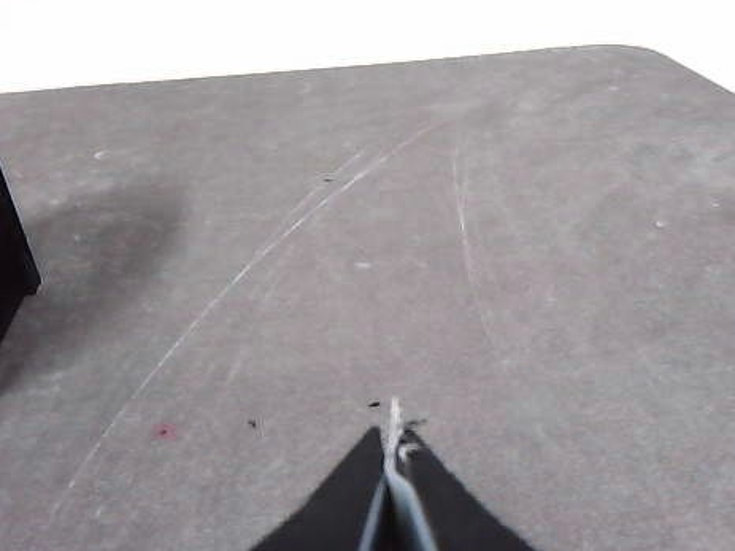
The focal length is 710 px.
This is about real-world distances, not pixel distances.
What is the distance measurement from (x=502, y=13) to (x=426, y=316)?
48.3 centimetres

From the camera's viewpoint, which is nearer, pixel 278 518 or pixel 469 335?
pixel 278 518

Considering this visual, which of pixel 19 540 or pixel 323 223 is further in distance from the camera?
pixel 323 223

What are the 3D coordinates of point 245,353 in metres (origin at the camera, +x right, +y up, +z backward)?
(-0.058, -0.037, -0.341)

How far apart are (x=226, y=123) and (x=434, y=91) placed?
0.627ft

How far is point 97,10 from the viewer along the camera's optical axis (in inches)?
27.04

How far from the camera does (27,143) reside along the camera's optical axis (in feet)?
1.941

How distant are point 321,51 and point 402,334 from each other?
46.5cm

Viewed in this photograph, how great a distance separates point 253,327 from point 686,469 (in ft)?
0.675

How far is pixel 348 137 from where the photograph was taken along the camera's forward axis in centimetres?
57.3

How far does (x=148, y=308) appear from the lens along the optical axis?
0.378 metres

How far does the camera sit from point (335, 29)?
72.4cm

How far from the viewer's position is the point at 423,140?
0.563 m

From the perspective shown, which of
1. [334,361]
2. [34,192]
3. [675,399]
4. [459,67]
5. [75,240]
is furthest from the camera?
[459,67]

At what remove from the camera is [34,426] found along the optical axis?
30.6 cm

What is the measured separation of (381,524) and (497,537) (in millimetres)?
25

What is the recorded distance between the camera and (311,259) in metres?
0.413

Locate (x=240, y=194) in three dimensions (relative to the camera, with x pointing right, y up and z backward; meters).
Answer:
(-0.086, 0.055, -0.494)

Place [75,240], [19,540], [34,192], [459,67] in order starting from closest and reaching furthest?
[19,540] < [75,240] < [34,192] < [459,67]

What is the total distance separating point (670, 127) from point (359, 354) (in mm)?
362

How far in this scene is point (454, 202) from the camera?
1.533ft

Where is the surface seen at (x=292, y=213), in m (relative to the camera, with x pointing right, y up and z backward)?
(-0.048, 0.040, -0.464)

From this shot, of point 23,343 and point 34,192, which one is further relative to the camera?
point 34,192
